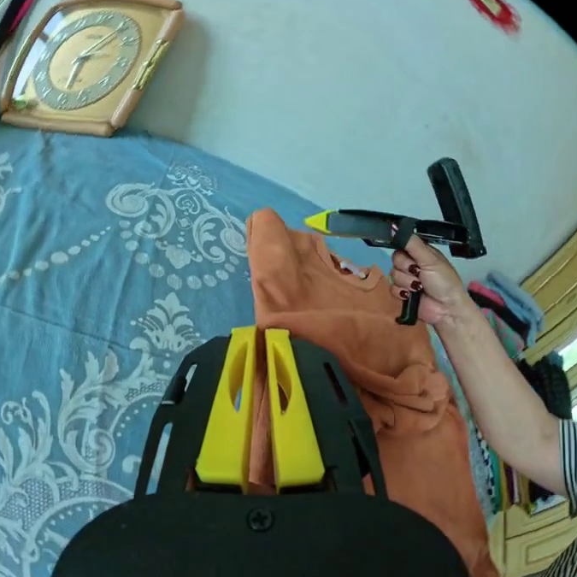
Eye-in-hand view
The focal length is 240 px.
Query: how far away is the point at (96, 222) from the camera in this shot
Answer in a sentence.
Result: In this image, the depth of the point at (96, 222) is roughly 0.275m.
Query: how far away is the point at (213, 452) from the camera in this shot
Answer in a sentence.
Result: In this image, the depth of the point at (213, 452) is roughly 0.056m.
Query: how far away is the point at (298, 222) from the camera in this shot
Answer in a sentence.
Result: In this image, the depth of the point at (298, 222) is roughly 0.613m.
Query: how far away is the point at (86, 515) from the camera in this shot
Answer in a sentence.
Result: In this image, the depth of the point at (86, 515) is roughly 0.080m.
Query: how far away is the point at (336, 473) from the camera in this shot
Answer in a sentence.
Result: In this image, the depth of the point at (336, 473) is roughly 0.054m.
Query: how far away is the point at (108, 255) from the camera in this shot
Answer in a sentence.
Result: In this image, the depth of the point at (108, 255) is roughly 0.256m.
